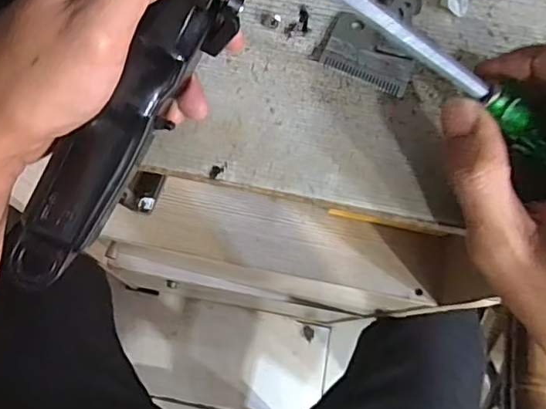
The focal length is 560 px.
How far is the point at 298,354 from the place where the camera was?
3.721 ft

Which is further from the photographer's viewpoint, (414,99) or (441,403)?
(441,403)

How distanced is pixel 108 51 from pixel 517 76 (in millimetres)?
168

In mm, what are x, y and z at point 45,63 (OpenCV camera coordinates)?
(-87, -54, 203)

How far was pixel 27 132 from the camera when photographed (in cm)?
21.3

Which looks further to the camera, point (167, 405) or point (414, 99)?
point (167, 405)

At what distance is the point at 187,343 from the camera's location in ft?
3.665

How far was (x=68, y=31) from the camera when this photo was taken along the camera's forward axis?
7.86 inches

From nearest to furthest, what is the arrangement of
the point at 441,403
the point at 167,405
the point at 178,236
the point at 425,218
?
the point at 425,218, the point at 178,236, the point at 441,403, the point at 167,405

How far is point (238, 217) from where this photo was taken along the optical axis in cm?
54.2

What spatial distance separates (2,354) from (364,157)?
1.476ft

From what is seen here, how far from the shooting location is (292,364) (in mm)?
1129

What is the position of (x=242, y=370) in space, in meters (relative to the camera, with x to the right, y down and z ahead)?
(-0.065, 0.318, 1.117)

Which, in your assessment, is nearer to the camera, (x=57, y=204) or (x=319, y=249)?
(x=57, y=204)

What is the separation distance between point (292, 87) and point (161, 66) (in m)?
0.072

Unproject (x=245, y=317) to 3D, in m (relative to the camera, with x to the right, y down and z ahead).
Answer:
(-0.060, 0.221, 1.136)

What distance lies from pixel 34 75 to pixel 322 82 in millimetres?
146

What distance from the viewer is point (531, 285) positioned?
242 millimetres

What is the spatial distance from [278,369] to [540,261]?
0.941 metres

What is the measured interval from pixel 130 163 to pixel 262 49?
0.095m

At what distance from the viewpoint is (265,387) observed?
1.112m

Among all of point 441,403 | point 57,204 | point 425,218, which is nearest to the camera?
point 57,204

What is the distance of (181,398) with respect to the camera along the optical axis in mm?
1092
